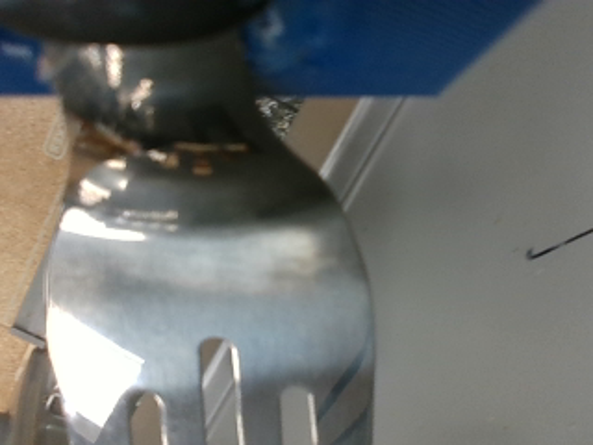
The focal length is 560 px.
Going straight from the surface at column 534, row 353 to the surface at column 529, row 206 covers 5.3 cm.
The camera depth at the surface at column 45, row 214 is 38.4 cm.
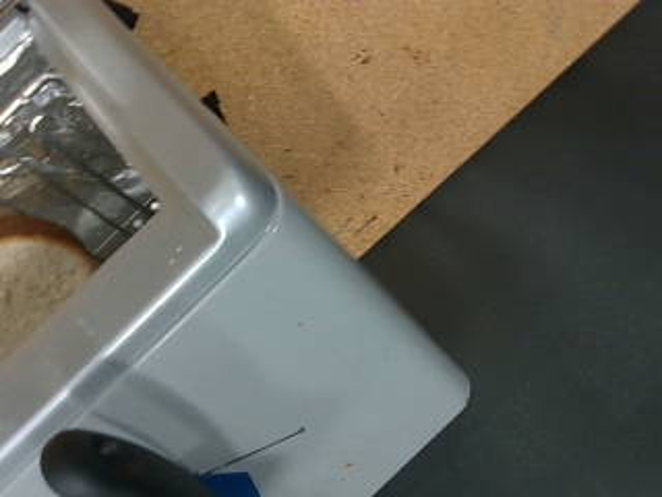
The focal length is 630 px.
Going straight from the surface at column 77, row 481 to the surface at column 313, row 375 covers 9.8 cm.
The camera depth at the surface at column 170, row 473 is 18.0 cm.
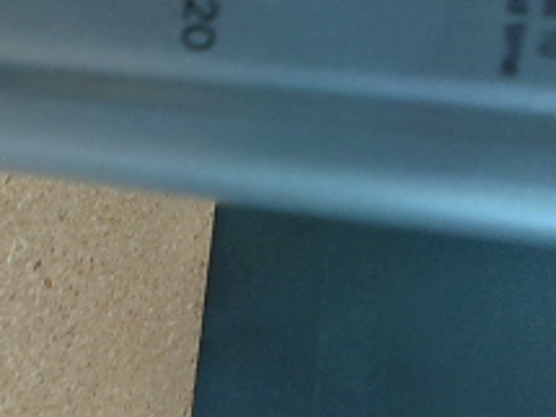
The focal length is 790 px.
Going straight from the surface at column 197, row 260 to the surface at column 84, row 415 covers 12.5 cm.
The camera depth at the surface at column 420, row 255 is 41.0 cm.
